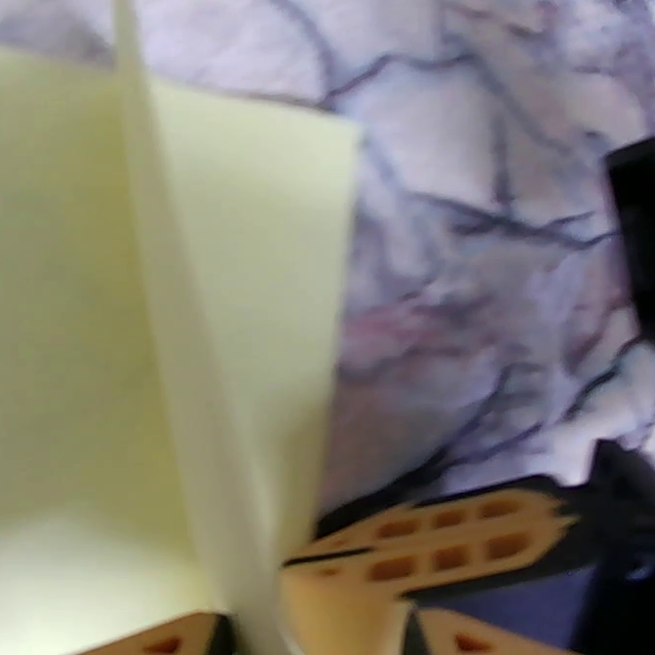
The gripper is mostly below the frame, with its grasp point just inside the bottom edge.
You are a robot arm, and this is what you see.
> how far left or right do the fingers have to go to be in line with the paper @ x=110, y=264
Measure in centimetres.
Left 3.2 centimetres
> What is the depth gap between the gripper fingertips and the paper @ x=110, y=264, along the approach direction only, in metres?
0.050 metres
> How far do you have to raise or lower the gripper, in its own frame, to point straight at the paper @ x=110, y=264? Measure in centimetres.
Up 3.8 centimetres
